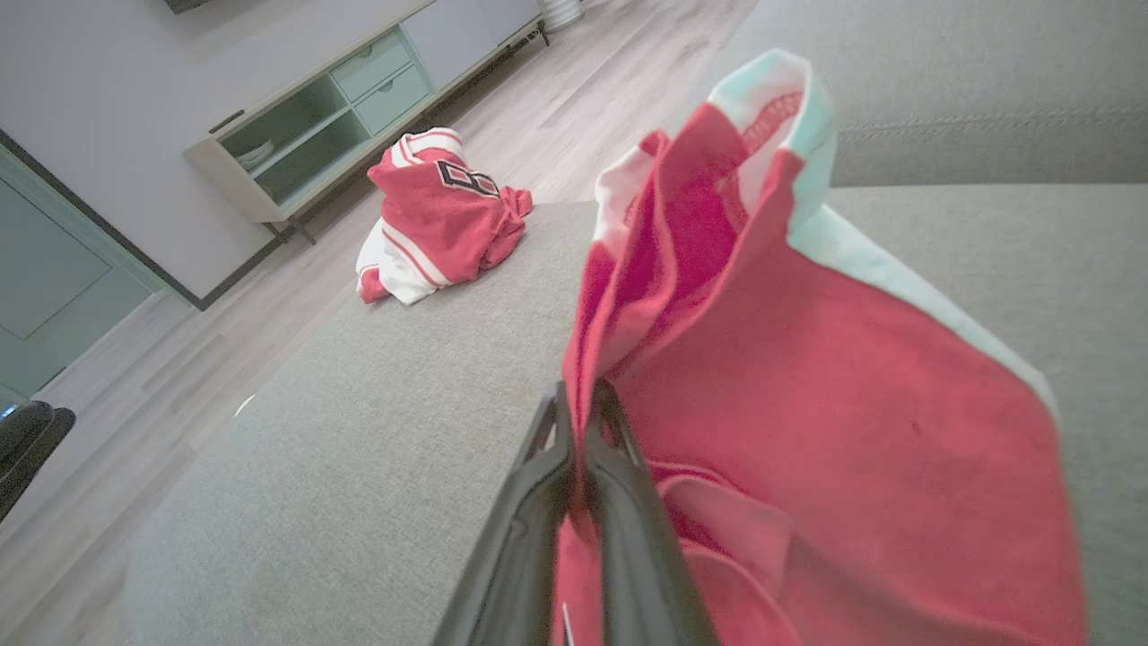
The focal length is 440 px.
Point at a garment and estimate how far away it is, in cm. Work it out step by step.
Location: (448, 230)
Endpoints: (382, 212), (523, 229)
Size in the image = √((523 - 382)² + (229 - 212)²) = 142 px
Physical size ≈ 11.7 cm
Distance = focal length · physical size / size in the image = 440 · 11.7 / 142 = 36.3 cm
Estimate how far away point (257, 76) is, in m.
1.857
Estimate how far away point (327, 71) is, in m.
1.824
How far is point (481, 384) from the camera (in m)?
0.273
